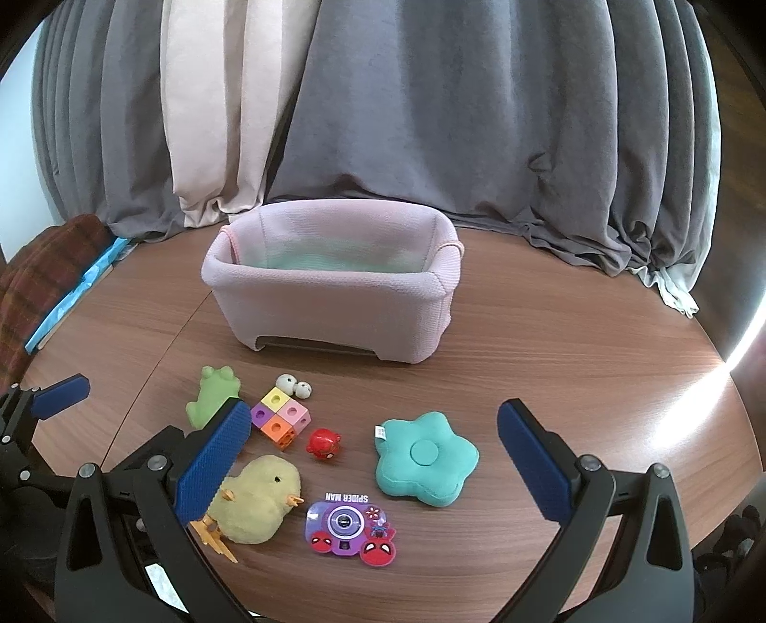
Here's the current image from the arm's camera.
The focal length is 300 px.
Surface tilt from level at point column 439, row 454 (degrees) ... 1°
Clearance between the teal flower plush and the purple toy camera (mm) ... 12 millimeters
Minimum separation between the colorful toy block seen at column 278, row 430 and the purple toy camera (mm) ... 58 millimeters
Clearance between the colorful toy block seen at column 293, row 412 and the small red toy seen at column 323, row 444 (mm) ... 24 millimeters
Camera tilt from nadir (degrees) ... 50°
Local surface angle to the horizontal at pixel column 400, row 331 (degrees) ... 82°
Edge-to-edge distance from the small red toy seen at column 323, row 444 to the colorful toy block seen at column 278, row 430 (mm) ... 22 millimeters
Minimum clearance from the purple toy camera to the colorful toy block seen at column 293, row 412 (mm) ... 65 millimeters
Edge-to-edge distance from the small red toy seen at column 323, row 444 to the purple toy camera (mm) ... 32 millimeters
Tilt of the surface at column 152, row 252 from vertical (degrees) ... 90°
